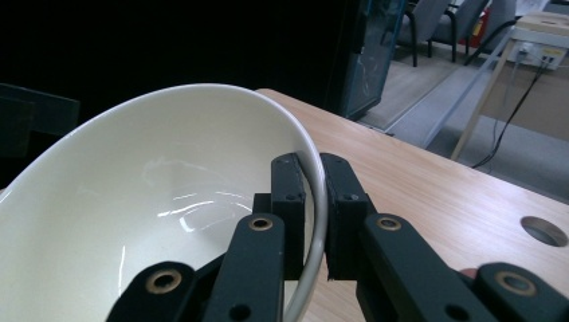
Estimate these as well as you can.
Give the depth of point (293, 93) relative to the camera. (Unit: centimetres)
=> Its depth is about 160.9cm.
Tell me the distance from the camera to point (90, 298). (Unit: centimetres)
=> Its depth is about 14.5cm.
Tell me by how much point (383, 50) is farther from the camera than point (536, 82). (Unit: centimetres)
=> 56.2cm farther.
Estimate the true distance between point (332, 66) and point (293, 93). (Unit: centimetres)
=> Best guess: 28.4cm.
How far away from the viewer does point (332, 66) sit (centimetres)?
=> It's 140.7cm away.
Has point (397, 243) got more than 12cm of space between it and the camera? Reply YES or NO.
=> NO.
Is point (211, 289) less than 5cm away from where the picture was taken? Reply YES or NO.
=> NO.
